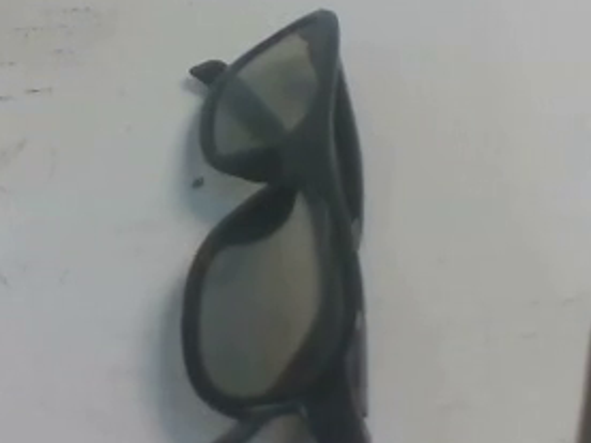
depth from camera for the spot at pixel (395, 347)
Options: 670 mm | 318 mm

318 mm

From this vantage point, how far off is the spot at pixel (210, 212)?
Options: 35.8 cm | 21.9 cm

35.8 cm

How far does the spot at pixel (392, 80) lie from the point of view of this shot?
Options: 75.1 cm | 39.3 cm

39.3 cm

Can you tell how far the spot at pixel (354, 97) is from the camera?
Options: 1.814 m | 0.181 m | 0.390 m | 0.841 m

0.390 m

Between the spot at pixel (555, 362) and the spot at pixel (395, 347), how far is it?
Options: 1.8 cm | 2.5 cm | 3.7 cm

3.7 cm

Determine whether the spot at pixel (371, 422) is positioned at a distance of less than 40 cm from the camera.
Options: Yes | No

Yes

